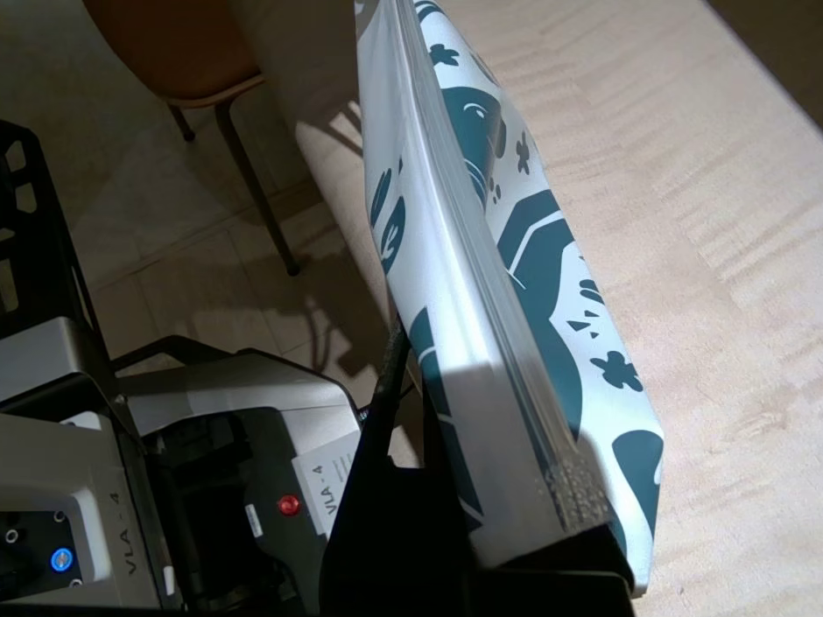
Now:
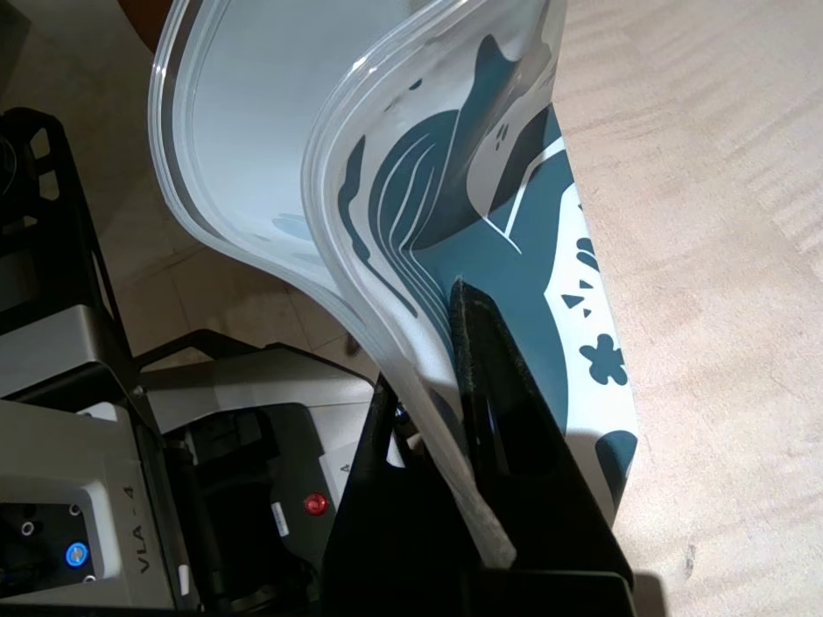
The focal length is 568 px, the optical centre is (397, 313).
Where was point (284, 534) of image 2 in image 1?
[258, 534]
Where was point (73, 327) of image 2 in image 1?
[54, 339]
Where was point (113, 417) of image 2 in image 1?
[97, 425]
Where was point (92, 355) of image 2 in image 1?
[74, 366]
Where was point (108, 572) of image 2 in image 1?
[98, 575]
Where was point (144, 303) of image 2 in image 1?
[110, 308]
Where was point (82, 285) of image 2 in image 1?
[63, 298]
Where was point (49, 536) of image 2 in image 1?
[33, 543]
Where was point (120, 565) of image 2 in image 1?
[110, 568]
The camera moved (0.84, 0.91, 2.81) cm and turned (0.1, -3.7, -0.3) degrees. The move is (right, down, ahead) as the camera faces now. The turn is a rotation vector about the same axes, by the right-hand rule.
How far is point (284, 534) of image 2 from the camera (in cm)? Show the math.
In image 1: (258, 534)
Lens distortion: small
Corrected for the turn = (258, 534) rotated by (-0.1, 3.7, 0.3) degrees = (295, 532)
Shift in x = 295 − 284 = 11 px
Pixels from centre = 295 − 397 = -102 px
Depth = (focal length × move right − pixels from centre × move ahead) / shift = (568 × 0.84 − (-102) × 2.81) / 11 = (477.12 − (-286.62)) / 11 = 763.74 / 11 = 69.4 cm
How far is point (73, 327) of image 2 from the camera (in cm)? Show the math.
In image 1: (54, 339)
Lens distortion: small
Corrected for the turn = (54, 339) rotated by (-0.1, 3.7, 0.3) degrees = (102, 337)
Shift in x = 102 − 73 = 29 px
Pixels from centre = 102 − 397 = -295 px
Depth = (focal length × move right − pixels from centre × move ahead) / shift = (568 × 0.84 − (-295) × 2.81) / 29 = (477.12 − (-828.95)) / 29 = 1306.07 / 29 = 45.0 cm
